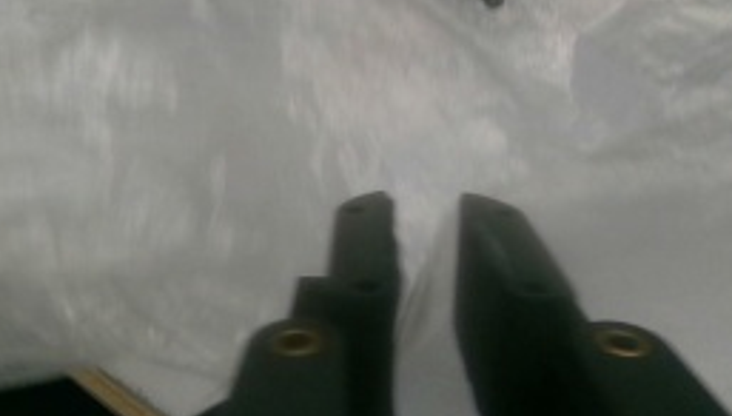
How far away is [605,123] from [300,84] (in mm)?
86

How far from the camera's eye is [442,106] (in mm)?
174

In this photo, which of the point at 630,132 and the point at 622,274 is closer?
the point at 622,274

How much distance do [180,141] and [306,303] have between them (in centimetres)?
10.2

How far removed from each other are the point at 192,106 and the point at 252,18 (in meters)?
0.041

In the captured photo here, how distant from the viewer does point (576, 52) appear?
7.28 inches

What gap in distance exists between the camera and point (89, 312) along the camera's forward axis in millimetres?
132

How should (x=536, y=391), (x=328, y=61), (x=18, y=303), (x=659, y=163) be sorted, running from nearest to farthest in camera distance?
(x=536, y=391) < (x=18, y=303) < (x=659, y=163) < (x=328, y=61)

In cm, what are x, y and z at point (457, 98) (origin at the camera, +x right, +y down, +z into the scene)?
(2.6, -3.1, 17.6)

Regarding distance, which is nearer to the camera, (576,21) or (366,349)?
(366,349)

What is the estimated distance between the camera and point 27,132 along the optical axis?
0.563 feet

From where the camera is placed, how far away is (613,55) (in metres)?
0.184

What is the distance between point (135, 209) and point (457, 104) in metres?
0.090

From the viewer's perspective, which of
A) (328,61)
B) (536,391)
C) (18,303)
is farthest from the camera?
(328,61)

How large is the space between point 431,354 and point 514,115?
0.264 ft

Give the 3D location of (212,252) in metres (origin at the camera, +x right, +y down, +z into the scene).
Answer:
(-0.035, 0.010, 0.143)

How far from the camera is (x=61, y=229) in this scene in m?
0.146

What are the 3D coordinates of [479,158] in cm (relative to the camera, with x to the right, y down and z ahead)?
(3.0, -1.3, 16.3)

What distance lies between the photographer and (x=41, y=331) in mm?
129

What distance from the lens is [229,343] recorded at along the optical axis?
0.129 metres

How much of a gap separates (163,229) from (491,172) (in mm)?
83

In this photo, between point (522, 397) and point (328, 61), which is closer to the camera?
point (522, 397)

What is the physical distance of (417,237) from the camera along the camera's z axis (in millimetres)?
141
